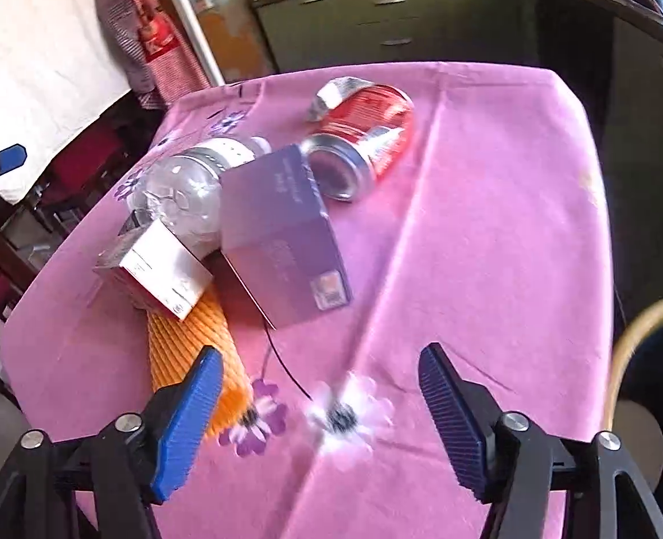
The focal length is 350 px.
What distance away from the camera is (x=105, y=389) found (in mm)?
227

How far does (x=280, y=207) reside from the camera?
0.576 feet

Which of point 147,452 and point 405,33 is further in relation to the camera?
point 405,33

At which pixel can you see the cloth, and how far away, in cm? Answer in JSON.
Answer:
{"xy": [480, 208], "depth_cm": 24.9}

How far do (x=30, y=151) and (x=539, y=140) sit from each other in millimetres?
1220

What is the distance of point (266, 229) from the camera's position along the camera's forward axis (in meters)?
0.168

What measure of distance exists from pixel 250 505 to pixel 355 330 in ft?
0.401

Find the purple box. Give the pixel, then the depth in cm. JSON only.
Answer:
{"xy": [284, 236], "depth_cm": 17.0}

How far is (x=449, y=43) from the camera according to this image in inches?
54.13

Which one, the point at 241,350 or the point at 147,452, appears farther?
the point at 241,350

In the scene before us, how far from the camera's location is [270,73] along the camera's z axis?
161.9cm

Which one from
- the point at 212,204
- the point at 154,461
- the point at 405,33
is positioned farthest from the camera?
the point at 405,33

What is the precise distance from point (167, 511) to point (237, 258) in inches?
6.35

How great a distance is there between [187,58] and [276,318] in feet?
4.333

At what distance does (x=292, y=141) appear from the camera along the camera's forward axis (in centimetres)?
38.0

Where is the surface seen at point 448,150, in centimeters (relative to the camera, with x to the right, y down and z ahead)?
(10.8, -10.9, 30.0)

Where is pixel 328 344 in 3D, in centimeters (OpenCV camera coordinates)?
(-0.2, 4.5, 21.2)

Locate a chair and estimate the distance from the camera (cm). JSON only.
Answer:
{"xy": [90, 162], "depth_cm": 136.3}

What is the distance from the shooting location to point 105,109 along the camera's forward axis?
100.6cm

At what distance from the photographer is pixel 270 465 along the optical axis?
17.1 centimetres
